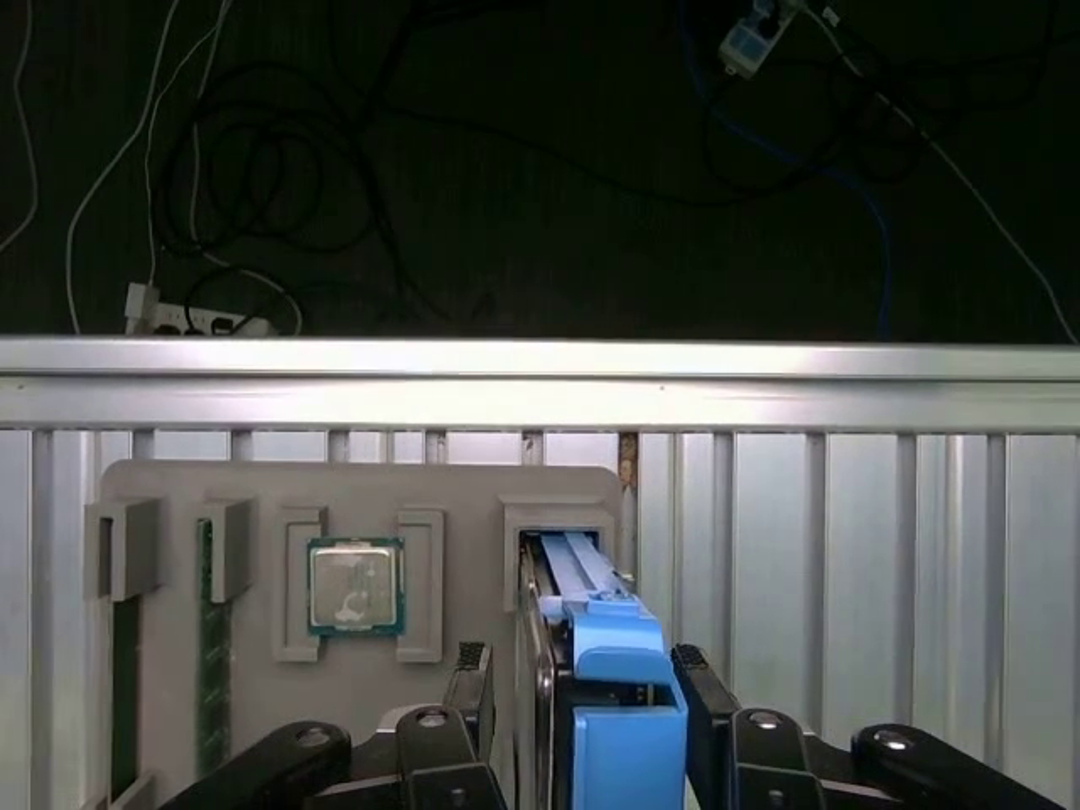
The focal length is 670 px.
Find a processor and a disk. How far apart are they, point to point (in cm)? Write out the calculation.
Processor: at (353, 589), depth ≈ 25.2 cm
Disk: at (610, 702), depth ≈ 12.2 cm
Difference in the image plane ≈ 8.5 cm
Depth difference = 25.2 − 12.2 = 13.0 cm
Straight-line distance = √(difference in the image plane² + depth difference²) = √(8.5² + 13.0²) = 15.5 cm
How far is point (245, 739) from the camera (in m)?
0.26
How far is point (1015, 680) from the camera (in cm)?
28.3
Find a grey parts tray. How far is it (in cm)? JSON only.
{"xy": [253, 490], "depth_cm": 26.0}
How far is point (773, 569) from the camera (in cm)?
27.9
